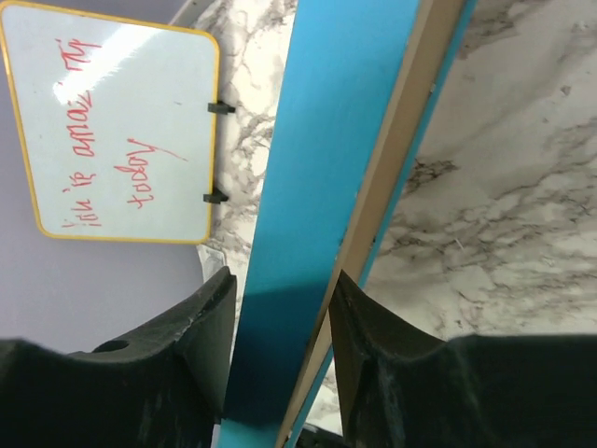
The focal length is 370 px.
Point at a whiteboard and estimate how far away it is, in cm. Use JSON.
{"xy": [113, 92], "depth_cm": 52.6}
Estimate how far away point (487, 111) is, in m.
0.330
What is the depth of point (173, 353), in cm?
6.6
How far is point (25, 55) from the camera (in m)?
0.486
